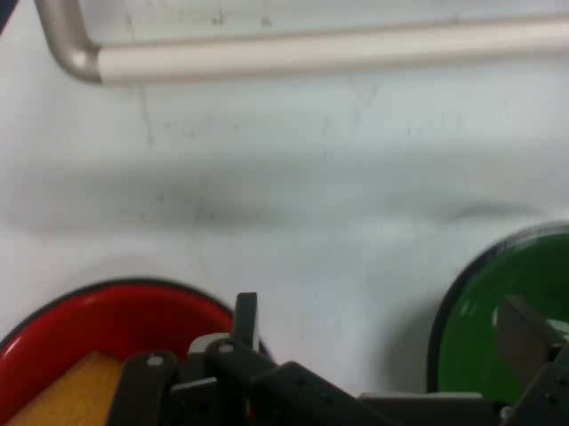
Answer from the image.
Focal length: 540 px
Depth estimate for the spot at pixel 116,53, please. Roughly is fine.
234 mm.
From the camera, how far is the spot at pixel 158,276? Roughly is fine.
326 mm.
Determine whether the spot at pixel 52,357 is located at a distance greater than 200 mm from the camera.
Yes.
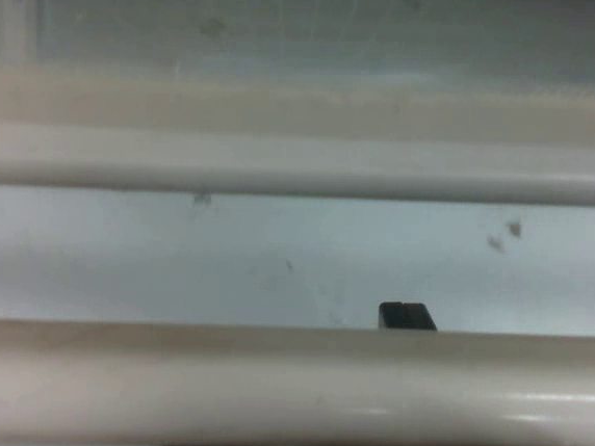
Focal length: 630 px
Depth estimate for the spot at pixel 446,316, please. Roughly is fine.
285 mm.
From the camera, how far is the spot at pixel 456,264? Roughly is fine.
285 mm.
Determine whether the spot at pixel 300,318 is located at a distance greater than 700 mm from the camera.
No.
